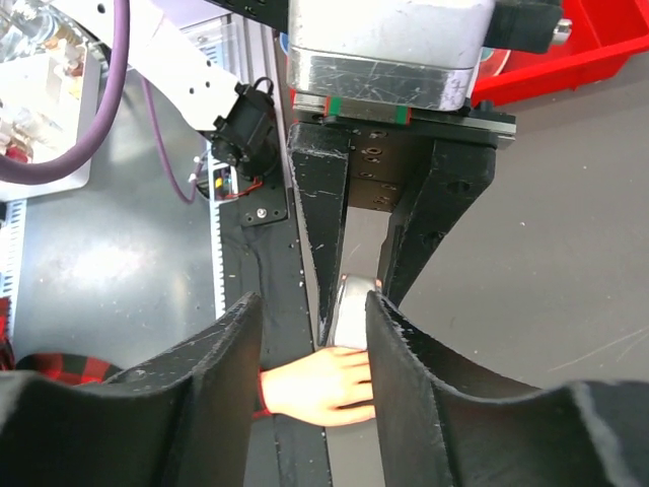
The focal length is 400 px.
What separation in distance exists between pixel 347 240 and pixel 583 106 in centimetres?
35.7

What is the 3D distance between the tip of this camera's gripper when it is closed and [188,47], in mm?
366

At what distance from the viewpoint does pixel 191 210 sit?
0.597m

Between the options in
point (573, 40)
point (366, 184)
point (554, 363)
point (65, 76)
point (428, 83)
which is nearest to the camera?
point (428, 83)

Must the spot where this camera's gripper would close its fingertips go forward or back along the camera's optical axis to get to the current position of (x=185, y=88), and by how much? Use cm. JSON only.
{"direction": "forward", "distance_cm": 26.8}

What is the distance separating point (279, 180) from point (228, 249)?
0.122m

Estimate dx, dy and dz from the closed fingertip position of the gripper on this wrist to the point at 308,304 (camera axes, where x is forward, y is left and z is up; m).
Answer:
(0.373, 0.017, -0.056)

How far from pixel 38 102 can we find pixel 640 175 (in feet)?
2.994

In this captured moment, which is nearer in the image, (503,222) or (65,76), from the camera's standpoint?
(503,222)

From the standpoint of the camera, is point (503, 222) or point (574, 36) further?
point (574, 36)

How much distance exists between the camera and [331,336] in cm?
19.7

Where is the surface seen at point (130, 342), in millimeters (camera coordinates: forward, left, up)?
(556, 274, -135)

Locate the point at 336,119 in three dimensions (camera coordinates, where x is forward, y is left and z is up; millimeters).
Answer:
(136, -4, 44)

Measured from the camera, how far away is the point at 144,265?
0.587 meters

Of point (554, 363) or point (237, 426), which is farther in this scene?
point (554, 363)

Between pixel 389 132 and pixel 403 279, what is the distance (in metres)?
0.072

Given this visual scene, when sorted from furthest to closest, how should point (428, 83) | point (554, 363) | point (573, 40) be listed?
1. point (573, 40)
2. point (554, 363)
3. point (428, 83)

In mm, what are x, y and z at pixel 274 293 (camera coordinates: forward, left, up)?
(532, 67, -62)

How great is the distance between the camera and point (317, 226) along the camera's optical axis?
0.554ft

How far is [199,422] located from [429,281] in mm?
450

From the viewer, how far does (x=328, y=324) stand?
199mm

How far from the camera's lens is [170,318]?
55.4 centimetres

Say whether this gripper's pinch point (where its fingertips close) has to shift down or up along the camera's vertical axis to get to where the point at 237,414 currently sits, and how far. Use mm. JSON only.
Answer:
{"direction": "down", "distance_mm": 24}

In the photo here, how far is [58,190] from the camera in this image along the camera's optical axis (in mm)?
659

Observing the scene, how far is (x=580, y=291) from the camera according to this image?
456 mm

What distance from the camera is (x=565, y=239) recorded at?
0.475m

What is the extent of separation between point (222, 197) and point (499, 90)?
1.321 ft
